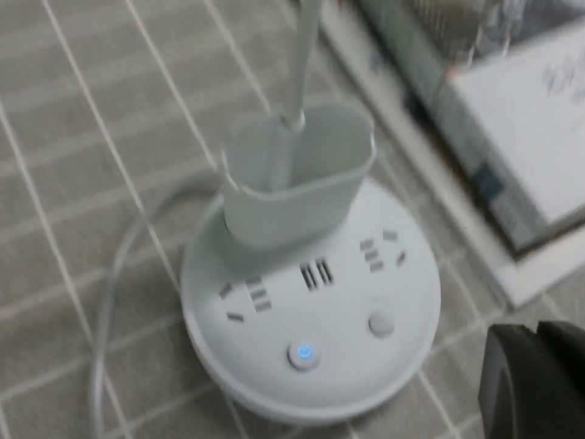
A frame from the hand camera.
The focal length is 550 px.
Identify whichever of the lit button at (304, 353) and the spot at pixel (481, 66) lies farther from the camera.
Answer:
the spot at pixel (481, 66)
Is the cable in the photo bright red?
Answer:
No, the cable is a pale grey.
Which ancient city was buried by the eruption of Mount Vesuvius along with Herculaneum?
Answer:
Pompeii
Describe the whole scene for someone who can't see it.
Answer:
A pale device with a round base, power sockets and an upright holder stands on a grey surface with a grid of light lines. A cable curves away on its left, and a pale, box-like object sits in a light frame or tray at the upper right. Part of something dark, probably the gripper, shows at the lower right edge.
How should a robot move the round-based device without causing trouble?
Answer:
Grip it firmly by the base rather than the thin stem, keep it upright, and make sure its cable doesn't snag.
